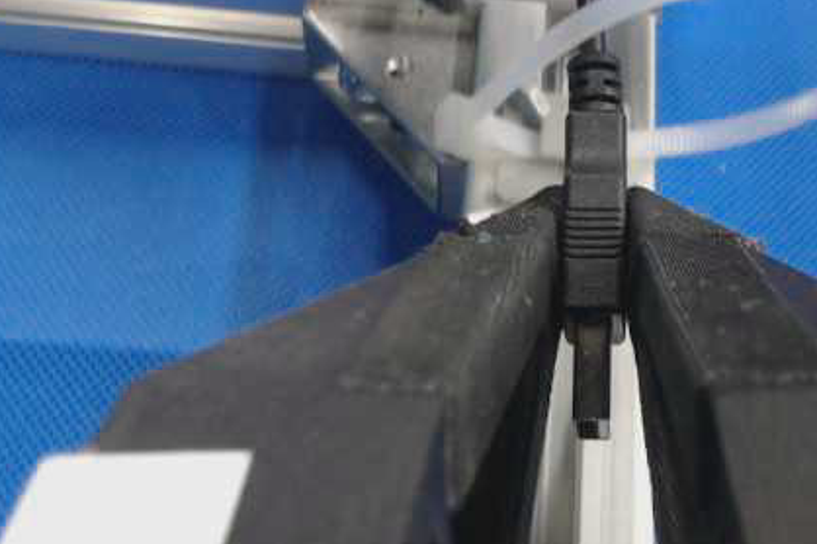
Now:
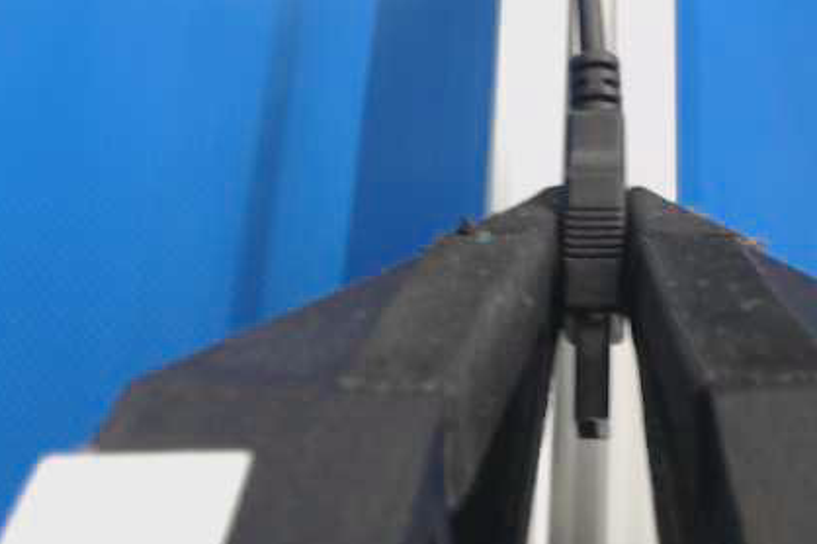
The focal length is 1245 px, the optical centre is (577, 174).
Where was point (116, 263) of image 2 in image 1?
out of view
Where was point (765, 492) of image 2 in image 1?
on the gripper
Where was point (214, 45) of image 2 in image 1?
out of view
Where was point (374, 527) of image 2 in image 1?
on the gripper
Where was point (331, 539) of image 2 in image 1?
on the gripper
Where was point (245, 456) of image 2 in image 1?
on the gripper
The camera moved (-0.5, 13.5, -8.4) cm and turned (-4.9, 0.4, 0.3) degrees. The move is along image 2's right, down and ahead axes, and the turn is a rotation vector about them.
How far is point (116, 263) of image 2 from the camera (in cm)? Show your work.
Same point in image 1: out of view, so can't triangulate
Depth ≈ 20.5 cm
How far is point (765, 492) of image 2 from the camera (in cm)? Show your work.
Same point in image 1: it moves with the camera, so can't triangulate
Depth ≈ 6.7 cm
